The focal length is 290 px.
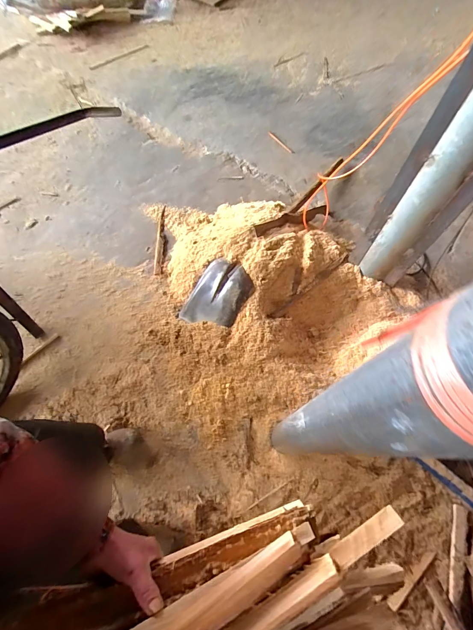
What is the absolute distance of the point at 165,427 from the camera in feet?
3.804

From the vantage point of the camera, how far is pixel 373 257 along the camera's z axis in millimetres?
1186

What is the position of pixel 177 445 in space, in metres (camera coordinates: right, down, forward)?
(-0.228, 0.503, 1.135)

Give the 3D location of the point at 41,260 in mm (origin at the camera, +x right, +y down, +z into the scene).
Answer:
(-1005, -279, 1519)

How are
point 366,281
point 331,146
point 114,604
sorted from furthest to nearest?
point 331,146
point 366,281
point 114,604

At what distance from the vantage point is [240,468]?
1.090 meters

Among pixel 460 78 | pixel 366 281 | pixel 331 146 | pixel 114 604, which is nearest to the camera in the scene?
pixel 114 604

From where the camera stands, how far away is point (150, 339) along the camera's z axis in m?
1.321

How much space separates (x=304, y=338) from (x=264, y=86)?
66.27 inches

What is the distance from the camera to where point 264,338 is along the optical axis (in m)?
1.168

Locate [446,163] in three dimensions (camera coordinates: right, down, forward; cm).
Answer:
(57.3, -41.5, 80.4)

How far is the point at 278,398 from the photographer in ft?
3.748

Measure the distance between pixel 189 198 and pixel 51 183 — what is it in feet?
2.962

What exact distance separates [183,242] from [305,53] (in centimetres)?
175.0

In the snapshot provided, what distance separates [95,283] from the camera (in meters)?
1.465

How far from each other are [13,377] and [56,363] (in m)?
0.157

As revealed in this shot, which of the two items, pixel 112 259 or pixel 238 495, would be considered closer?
pixel 238 495

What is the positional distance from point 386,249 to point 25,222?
1.883m

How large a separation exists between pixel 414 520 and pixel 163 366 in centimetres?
105.0

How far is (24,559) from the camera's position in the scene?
0.397m

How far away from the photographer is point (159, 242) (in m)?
1.536

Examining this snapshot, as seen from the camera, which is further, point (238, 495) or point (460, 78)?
point (238, 495)

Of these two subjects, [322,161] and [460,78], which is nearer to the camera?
[460,78]
